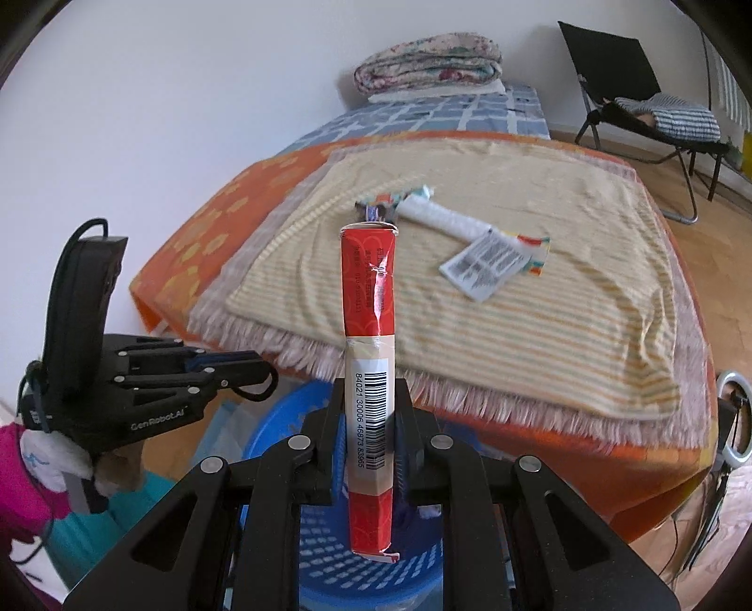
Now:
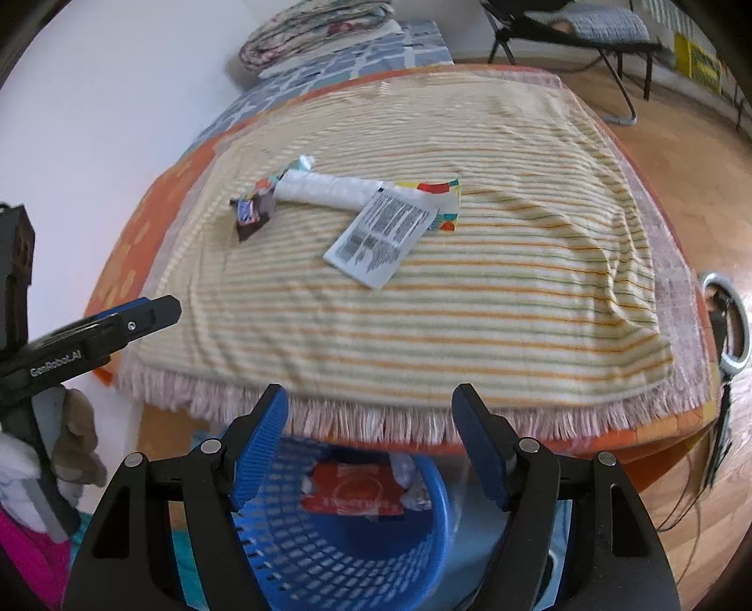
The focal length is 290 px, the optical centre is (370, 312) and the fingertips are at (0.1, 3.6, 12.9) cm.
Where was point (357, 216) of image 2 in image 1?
[469, 246]
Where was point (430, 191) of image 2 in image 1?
[526, 242]
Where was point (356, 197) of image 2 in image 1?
[469, 231]
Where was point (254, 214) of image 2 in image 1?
[379, 220]
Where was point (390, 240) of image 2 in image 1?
[492, 270]
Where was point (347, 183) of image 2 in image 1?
[463, 219]
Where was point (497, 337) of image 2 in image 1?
[558, 354]
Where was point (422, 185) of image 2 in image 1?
[520, 236]
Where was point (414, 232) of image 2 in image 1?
[511, 268]
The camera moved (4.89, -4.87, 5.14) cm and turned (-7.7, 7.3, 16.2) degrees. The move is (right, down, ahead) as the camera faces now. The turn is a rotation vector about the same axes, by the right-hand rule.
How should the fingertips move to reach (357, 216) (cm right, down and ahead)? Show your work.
Same point in image 1: (469, 246)
Lens distortion: too large to triangulate
Estimated depth ≈ 22.9 cm
Right of the camera ≈ -1.0 cm
Down from the camera ≈ -7.8 cm
From the fingertips = (right, down, depth) - fingertips = (-1.0, -7.8, 22.9) - (0.1, 3.6, 12.9) = (-1.1, -11.4, 10.0) cm
Between the fingers? no
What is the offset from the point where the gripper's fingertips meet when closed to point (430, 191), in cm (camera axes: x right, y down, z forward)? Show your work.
Same point in image 1: (526, 242)
Lens distortion: too large to triangulate
Estimated depth ≈ 21.4 cm
Right of the camera ≈ 4.8 cm
Down from the camera ≈ -9.6 cm
From the fingertips = (right, down, depth) - fingertips = (4.8, -9.6, 21.4) - (0.1, 3.6, 12.9) = (4.7, -13.2, 8.5) cm
Between the fingers? no
